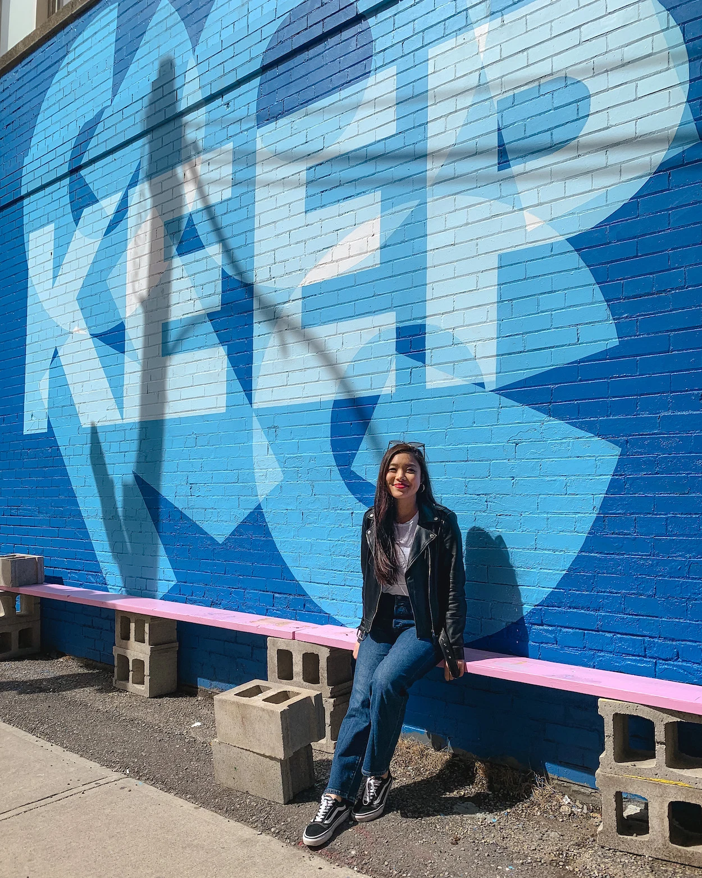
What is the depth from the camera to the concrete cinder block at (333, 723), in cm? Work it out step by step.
Edges: (341, 695), (328, 753)
Real size across the view ≈ 34.4 cm
Apparent size = √((341 - 328)² + (753 - 695)²) = 59 px
Focal length ≈ 740 px
Depth = focal length × real size / apparent size = 740 × 34.4 / 59 = 431.5 cm
